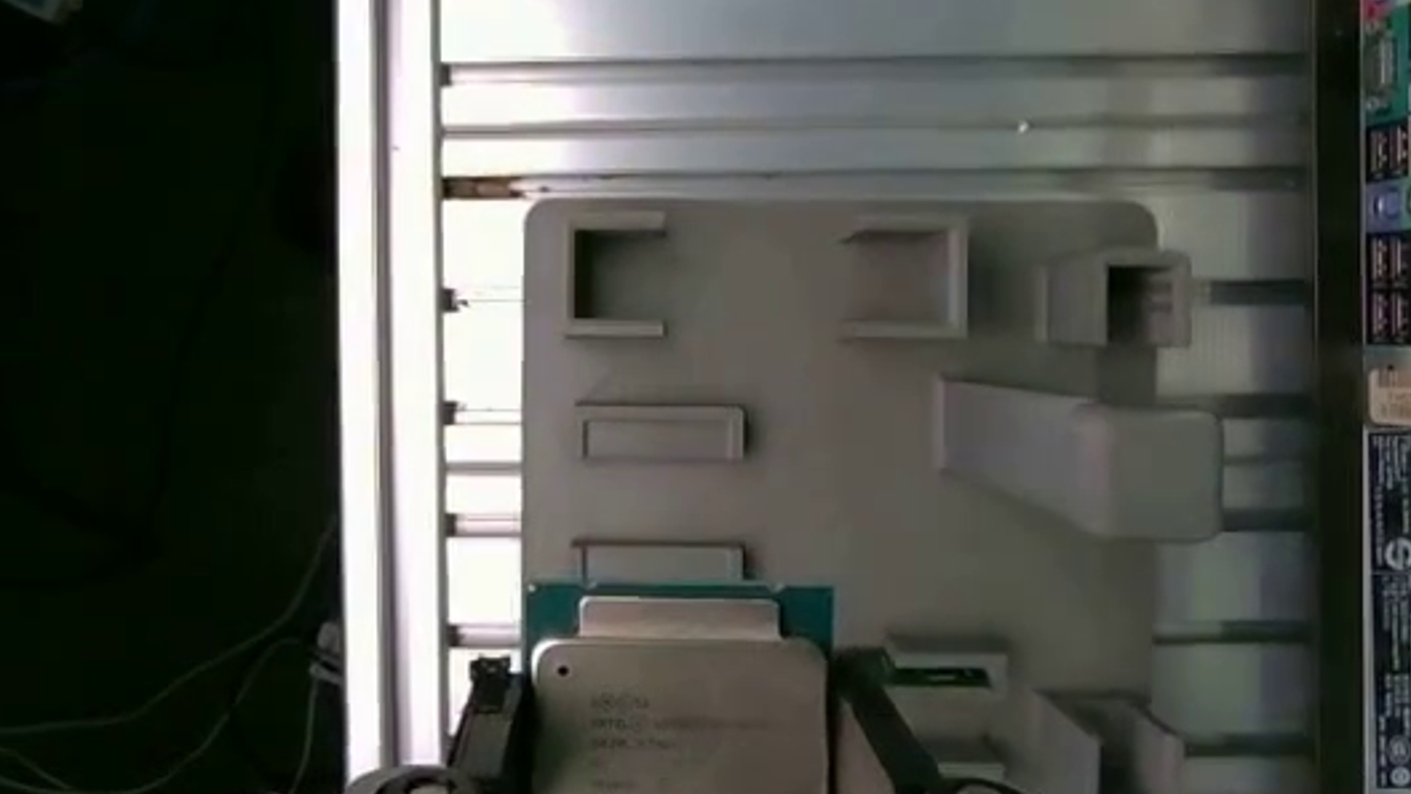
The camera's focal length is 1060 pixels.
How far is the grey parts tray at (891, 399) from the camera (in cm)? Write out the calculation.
Actual size ≈ 15.1 cm
Edge pixels: (872, 204), (872, 642)
Apparent size = 642 − 204 = 438 px
Distance from the camera = focal length × actual size / apparent size = 1060 × 15.1 / 438 = 36.5 cm
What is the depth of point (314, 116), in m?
1.207
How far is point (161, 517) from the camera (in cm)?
121.7
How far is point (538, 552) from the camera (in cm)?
36.8
